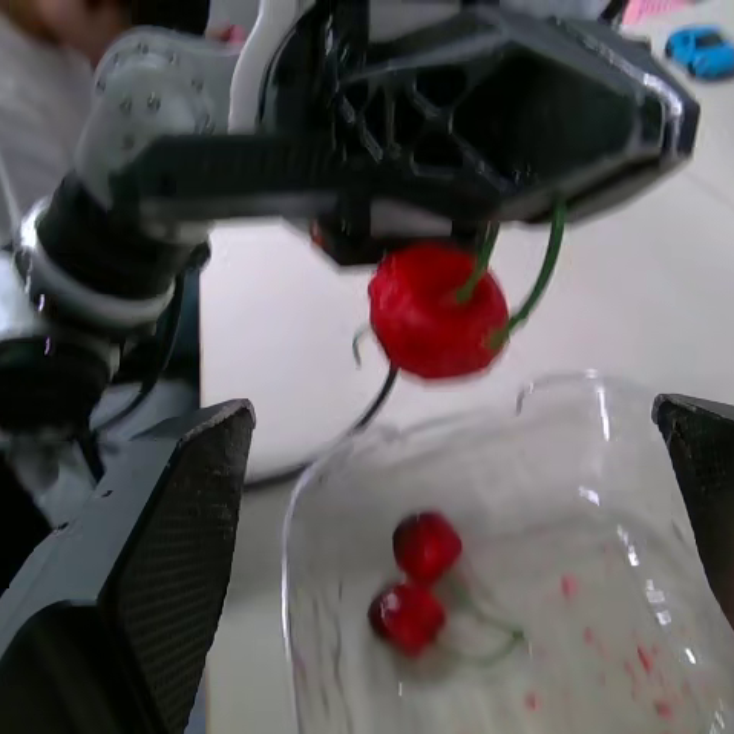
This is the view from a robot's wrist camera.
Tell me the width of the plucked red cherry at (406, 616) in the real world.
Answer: around 1.2 inches
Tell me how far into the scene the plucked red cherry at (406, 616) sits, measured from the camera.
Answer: around 10.0 inches
